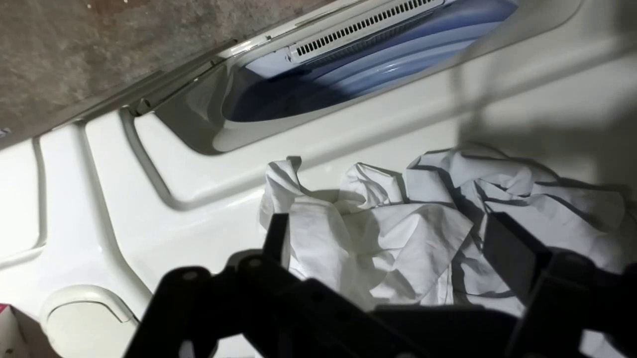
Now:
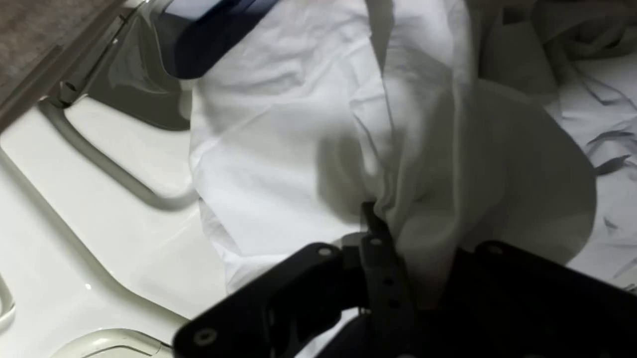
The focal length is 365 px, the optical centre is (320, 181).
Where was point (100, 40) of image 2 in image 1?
[188, 75]
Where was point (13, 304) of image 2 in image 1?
[44, 243]
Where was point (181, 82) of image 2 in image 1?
[226, 122]
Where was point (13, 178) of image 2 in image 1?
[84, 153]
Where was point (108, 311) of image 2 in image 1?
[105, 272]
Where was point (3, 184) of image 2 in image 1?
[76, 155]
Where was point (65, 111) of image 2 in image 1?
[135, 119]
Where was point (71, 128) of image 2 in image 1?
[134, 131]
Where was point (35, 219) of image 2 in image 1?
[86, 186]
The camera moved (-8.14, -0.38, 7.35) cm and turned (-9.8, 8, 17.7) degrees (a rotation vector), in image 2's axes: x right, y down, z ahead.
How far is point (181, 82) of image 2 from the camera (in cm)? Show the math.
In image 1: (226, 122)
Lens distortion: small
With the camera's turn undone = (226, 122) rotated by (9.8, -8, -17.7) degrees = (140, 95)
Parallax in x = 140 - 181 = -41 px
Pixels from centre = 140 - 320 = -180 px
Depth = (focal length * move right - pixels from centre * move ahead) / parallax = (365 * (-8.14) - (-180) * 7.35) / (-41) = (-2971.1 - (-1323)) / (-41) = -1648.1 / (-41) = 40.2 cm
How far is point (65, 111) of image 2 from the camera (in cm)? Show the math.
In image 1: (135, 119)
Lens distortion: small
With the camera's turn undone = (135, 119) rotated by (9.8, -8, -17.7) degrees = (37, 121)
Parallax in x = 37 - 65 = -28 px
Pixels from centre = 37 - 320 = -283 px
Depth = (focal length * move right - pixels from centre * move ahead) / parallax = (365 * (-8.14) - (-283) * 7.35) / (-28) = (-2971.1 - (-2080.05)) / (-28) = -891.05 / (-28) = 31.8 cm
